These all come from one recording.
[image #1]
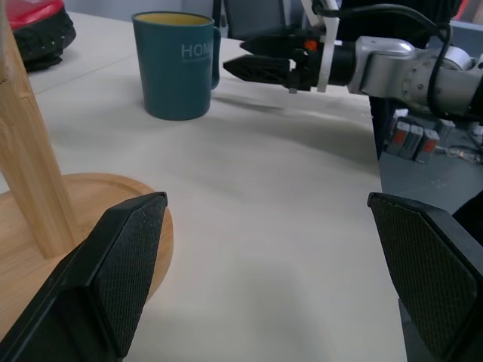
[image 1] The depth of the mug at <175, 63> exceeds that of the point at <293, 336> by 137 millimeters.
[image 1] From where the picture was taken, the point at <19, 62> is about 114 millimeters away.
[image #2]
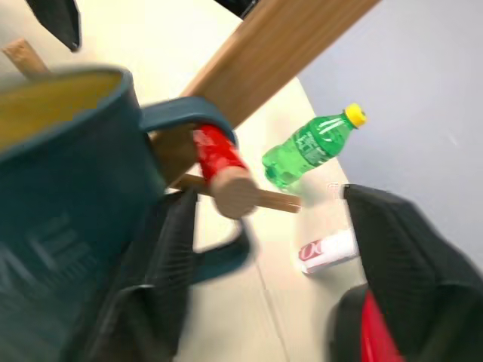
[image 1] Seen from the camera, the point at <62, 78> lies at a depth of 391 millimeters.
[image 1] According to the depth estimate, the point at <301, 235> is 204 millimeters from the camera.
